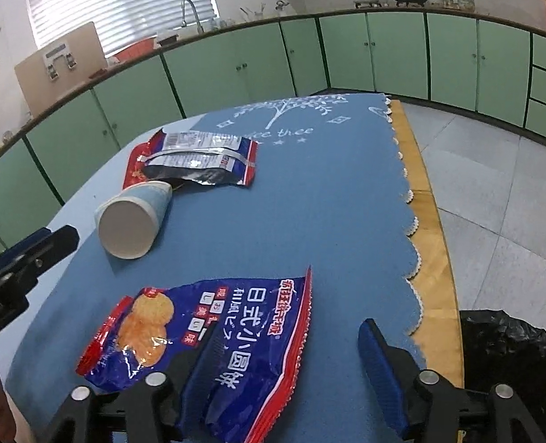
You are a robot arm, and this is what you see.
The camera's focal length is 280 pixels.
Operator: Estimate depth: point (117, 179).
Robot: ~390 millimetres
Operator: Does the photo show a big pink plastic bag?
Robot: No
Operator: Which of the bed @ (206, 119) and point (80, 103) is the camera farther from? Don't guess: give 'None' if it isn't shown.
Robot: None
Operator: What's the depth of the blue snack bag @ (262, 355) in this frame? Don't guess: give 'None' if it isn't shown.
Robot: ~112 millimetres
Operator: Which is at less depth: point (186, 161) or point (87, 99)?
Robot: Point (186, 161)
